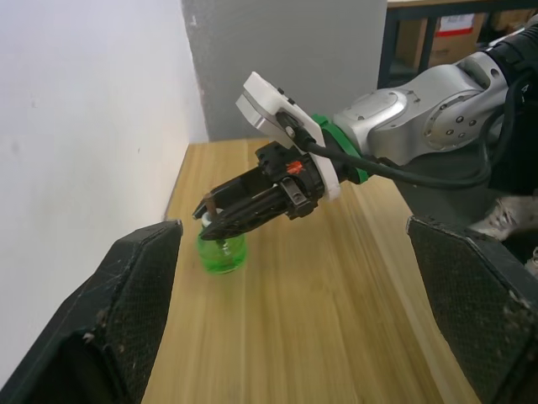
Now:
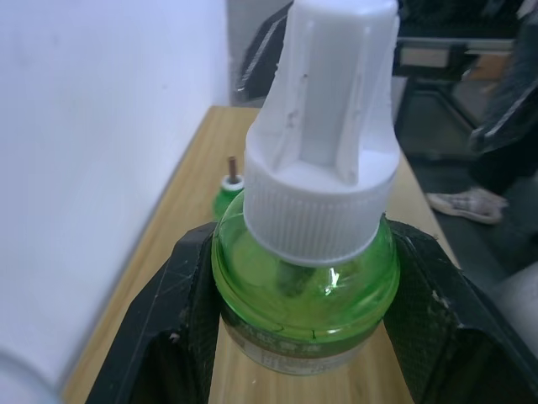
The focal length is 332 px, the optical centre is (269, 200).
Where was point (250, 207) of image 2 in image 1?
moved
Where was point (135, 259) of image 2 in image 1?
hidden
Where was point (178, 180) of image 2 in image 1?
hidden
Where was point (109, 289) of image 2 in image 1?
hidden
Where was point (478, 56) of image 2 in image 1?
moved
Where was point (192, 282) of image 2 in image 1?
on the gripper
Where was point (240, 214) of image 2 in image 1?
moved
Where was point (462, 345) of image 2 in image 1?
on the gripper
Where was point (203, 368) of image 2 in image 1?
on the gripper
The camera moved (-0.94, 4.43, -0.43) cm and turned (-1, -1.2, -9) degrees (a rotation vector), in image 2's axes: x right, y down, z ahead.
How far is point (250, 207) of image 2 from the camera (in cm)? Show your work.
Same point in image 1: it moved, so can't triangulate
Estimated depth: about 6.3 cm
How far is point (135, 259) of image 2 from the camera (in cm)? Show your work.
Same point in image 1: hidden, so can't triangulate
Estimated depth: about 29.3 cm
